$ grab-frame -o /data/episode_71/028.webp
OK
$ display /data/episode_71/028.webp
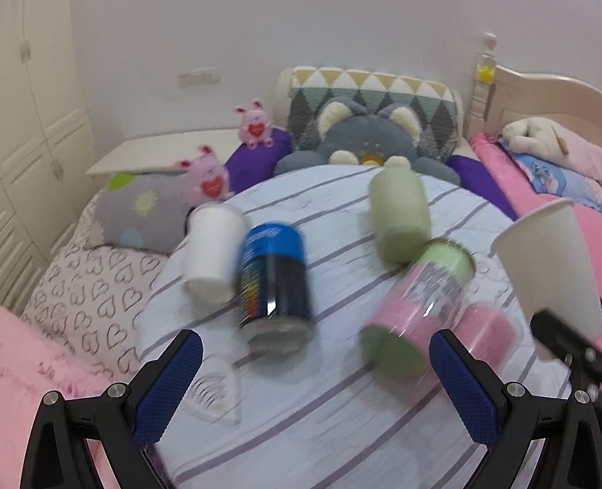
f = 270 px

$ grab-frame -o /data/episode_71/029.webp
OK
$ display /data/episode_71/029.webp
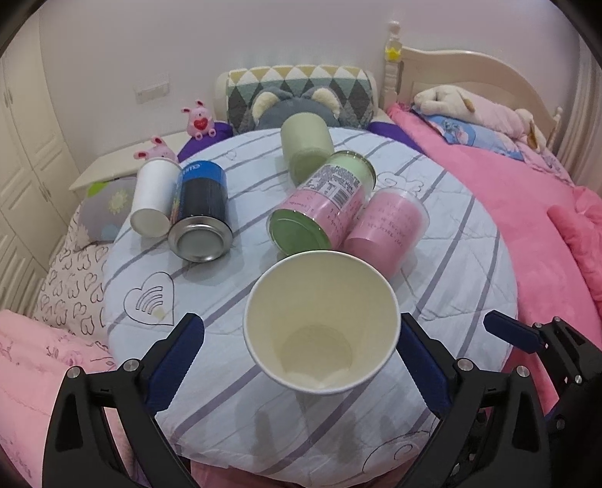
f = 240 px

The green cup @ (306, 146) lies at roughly 28 centimetres from the camera.
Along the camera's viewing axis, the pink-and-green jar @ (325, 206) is 19 centimetres out.
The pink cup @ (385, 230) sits 19 centimetres from the camera.
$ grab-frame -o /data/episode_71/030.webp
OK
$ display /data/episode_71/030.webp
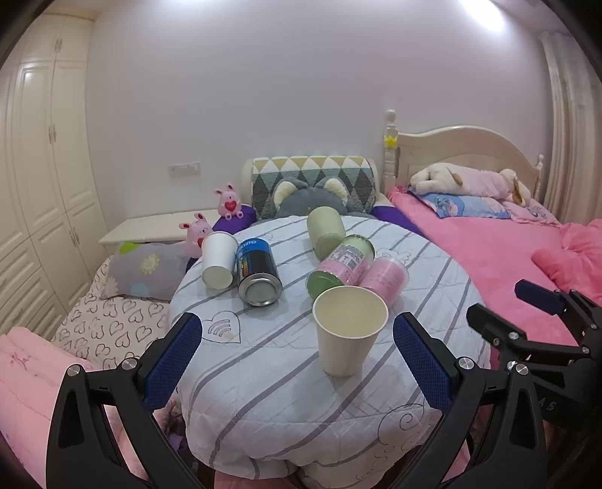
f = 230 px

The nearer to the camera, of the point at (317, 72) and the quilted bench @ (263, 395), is the quilted bench @ (263, 395).
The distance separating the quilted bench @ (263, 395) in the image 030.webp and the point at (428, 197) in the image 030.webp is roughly 124 centimetres.
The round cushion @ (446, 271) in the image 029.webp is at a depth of 21 centimetres.
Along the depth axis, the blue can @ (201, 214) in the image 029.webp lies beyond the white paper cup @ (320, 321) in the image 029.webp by 5 centimetres.
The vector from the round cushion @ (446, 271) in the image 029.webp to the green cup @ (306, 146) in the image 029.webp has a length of 22 centimetres.
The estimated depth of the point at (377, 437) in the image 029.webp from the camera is 12 centimetres.
